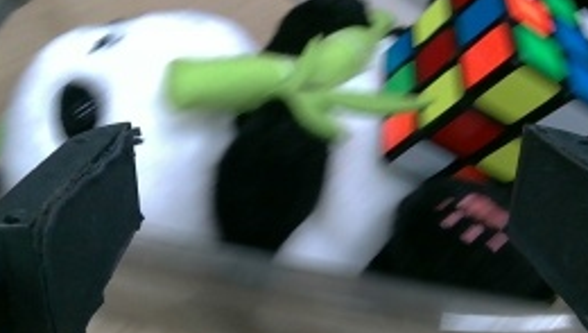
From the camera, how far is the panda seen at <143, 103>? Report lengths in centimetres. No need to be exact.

17 centimetres

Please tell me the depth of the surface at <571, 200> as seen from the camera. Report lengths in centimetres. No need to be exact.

8 centimetres

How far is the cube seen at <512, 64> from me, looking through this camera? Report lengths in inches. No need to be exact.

5 inches

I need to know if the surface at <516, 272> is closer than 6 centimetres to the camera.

Nope

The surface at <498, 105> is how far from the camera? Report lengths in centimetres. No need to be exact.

13 centimetres

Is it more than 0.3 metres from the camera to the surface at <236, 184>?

Nope

